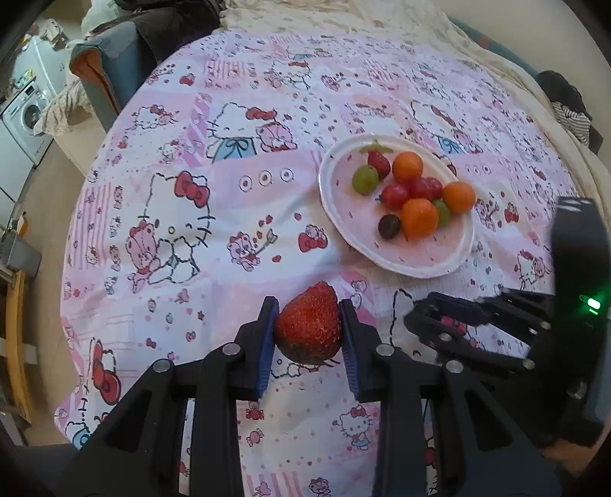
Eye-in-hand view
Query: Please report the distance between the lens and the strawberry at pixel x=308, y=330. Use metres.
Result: 0.093 m
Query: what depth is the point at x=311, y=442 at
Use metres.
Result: 0.133 m
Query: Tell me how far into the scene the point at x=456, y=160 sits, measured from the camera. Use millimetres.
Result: 285 mm
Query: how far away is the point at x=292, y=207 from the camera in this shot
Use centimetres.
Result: 23.4 cm
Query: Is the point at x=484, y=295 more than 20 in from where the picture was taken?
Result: no
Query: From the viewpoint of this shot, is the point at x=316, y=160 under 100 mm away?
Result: no
